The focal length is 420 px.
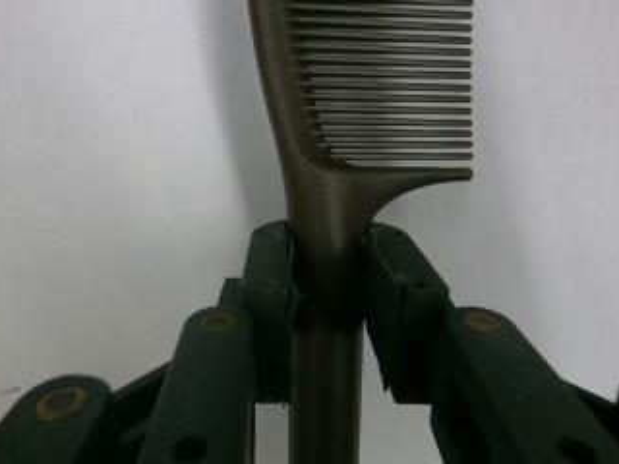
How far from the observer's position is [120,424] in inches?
2.33

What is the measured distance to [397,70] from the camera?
0.089 meters

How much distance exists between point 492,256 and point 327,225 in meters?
0.073

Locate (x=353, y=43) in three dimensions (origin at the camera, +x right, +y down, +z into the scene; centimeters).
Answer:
(0.9, -3.9, 8.7)

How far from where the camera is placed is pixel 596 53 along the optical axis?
13.1 centimetres

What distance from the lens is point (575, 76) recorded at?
13.1 centimetres

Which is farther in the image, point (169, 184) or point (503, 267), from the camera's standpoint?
point (503, 267)

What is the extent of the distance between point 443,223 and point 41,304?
12.0cm

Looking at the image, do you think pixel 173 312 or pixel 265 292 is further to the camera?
pixel 173 312

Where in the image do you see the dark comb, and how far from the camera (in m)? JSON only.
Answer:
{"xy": [366, 107], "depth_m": 0.089}

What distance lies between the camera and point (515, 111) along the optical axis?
129 millimetres

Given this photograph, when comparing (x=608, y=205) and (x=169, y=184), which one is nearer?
(x=169, y=184)

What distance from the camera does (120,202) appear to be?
0.371ft

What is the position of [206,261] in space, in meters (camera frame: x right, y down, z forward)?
(-0.030, 0.009, 0.120)

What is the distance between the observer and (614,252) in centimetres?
14.4

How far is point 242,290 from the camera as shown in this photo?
7.2 centimetres

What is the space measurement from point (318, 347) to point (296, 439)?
2.3 cm

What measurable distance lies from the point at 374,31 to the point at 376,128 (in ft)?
0.065
